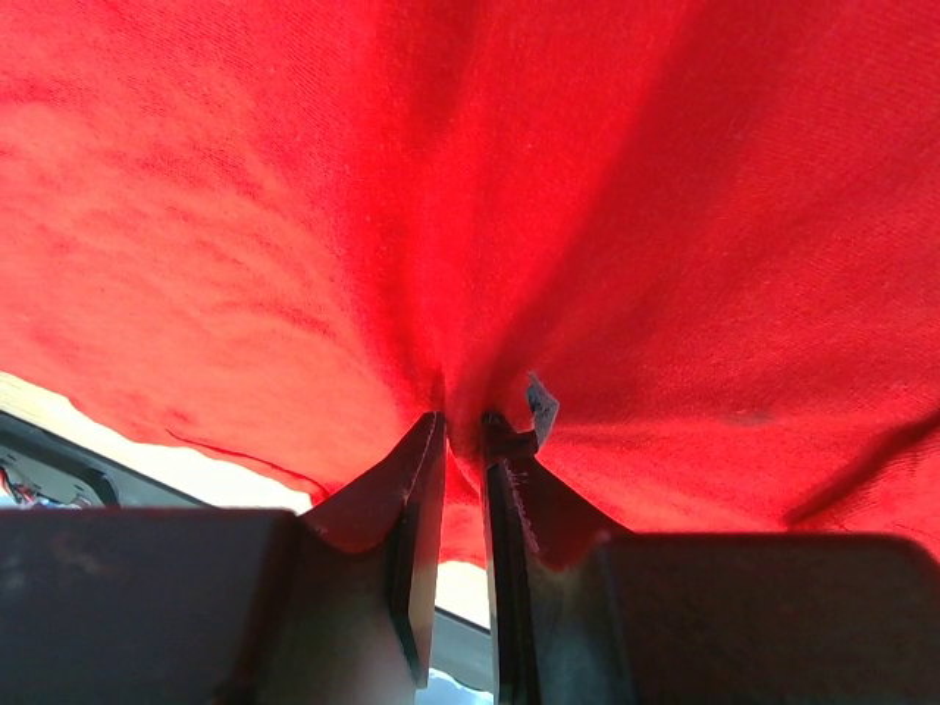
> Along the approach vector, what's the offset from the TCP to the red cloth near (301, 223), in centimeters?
approximately 1.5 centimeters
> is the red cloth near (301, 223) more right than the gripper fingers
no
